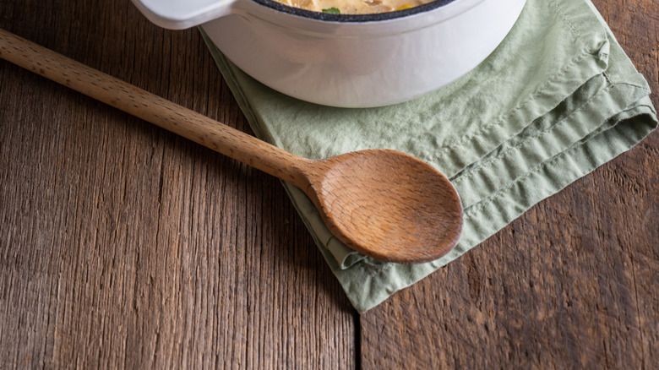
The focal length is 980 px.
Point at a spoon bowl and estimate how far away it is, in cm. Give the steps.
Position in the image: (388, 205)
Opposite edges: (310, 176), (460, 231)
Size in pixels = √((460 − 310)² + (231 − 176)²) = 160 px
True size ≈ 7.9 cm
Depth = focal length × true size ÷ size in pixels = 980 × 7.9 ÷ 160 = 48.4 cm
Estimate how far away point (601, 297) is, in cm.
49.0
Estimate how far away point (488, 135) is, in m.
0.518
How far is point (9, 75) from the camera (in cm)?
55.7
